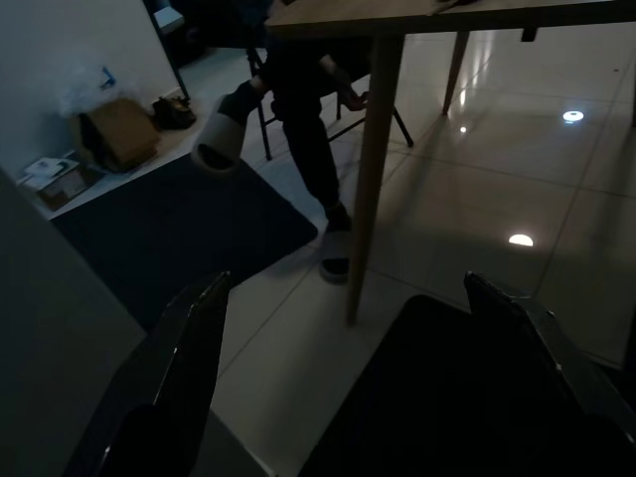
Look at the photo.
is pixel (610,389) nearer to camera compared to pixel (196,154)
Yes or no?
yes
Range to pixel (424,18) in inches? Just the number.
17.9
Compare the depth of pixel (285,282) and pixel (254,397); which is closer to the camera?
pixel (254,397)
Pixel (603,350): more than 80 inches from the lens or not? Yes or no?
no
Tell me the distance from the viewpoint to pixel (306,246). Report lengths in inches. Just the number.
49.4
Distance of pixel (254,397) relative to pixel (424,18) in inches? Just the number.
31.8
